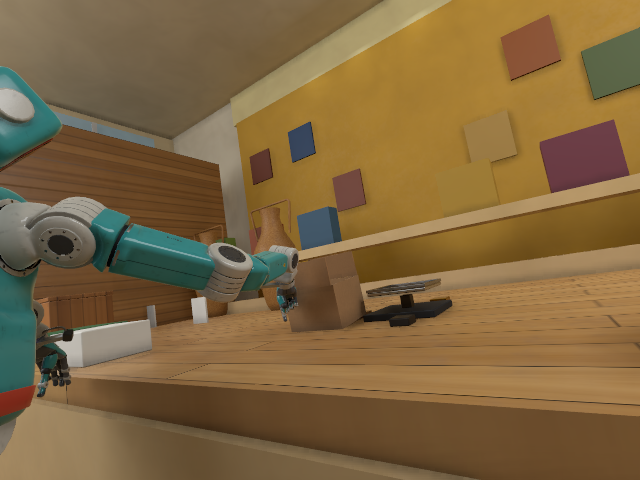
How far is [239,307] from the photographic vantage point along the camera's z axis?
218.2 cm

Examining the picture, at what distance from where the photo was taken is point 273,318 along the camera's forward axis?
4.589ft

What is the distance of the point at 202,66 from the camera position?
8.383ft

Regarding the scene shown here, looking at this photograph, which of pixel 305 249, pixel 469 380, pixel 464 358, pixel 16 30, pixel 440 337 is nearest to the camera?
pixel 469 380

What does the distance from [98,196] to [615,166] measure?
2.57 meters

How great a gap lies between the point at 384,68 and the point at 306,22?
65.1 centimetres

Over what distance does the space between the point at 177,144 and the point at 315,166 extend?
1911 millimetres

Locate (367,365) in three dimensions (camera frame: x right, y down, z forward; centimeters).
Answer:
(6.5, 17.1, 44.8)

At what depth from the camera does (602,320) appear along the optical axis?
493 mm

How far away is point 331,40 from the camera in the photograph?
2.43 meters

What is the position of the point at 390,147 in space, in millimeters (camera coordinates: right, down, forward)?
(458, -600, 2138)

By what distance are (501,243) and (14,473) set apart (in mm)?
2087

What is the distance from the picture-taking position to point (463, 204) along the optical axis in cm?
141.4

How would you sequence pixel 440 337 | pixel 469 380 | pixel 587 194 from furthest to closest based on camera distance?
pixel 587 194
pixel 440 337
pixel 469 380

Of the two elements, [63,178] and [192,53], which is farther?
[192,53]

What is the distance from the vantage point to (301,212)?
2.53m

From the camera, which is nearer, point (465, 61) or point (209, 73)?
point (465, 61)

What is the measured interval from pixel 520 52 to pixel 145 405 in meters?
2.19

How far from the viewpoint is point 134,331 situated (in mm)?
949

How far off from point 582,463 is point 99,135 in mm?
2621

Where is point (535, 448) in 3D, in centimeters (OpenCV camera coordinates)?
(16.5, 16.0, 25.3)

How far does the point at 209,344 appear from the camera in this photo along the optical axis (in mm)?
903
